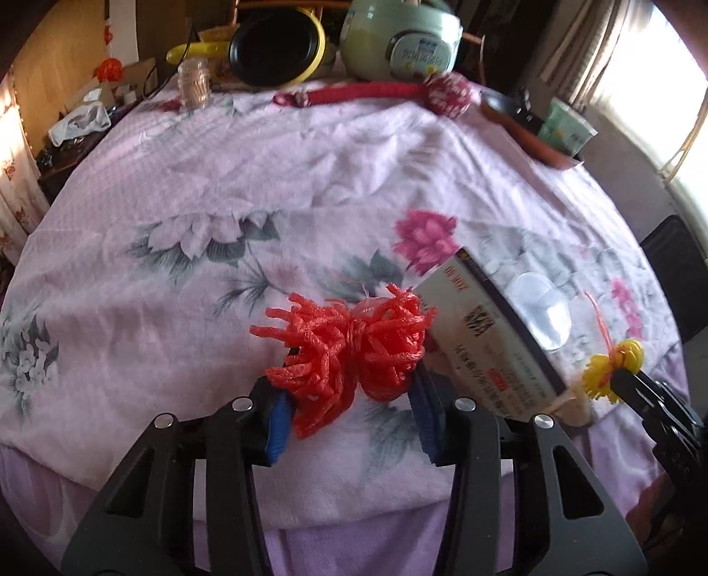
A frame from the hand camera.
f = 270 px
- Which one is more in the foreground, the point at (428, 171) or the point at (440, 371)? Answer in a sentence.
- From the camera's viewpoint, the closer of the point at (428, 171) and the point at (440, 371) is the point at (440, 371).
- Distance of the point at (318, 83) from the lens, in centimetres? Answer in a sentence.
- The camera sees the point at (318, 83) at a depth of 35.7 cm.
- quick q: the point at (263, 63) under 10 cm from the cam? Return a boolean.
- False
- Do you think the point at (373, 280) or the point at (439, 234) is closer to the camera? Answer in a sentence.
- Of the point at (373, 280) and the point at (439, 234), nearest the camera position is the point at (373, 280).
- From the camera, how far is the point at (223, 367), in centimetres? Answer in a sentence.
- In camera coordinates, the point at (223, 367) has a depth of 12.3 cm.
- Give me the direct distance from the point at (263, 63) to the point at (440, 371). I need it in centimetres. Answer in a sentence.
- The estimated distance from the point at (440, 371) to the point at (263, 63) is 45.7 cm.
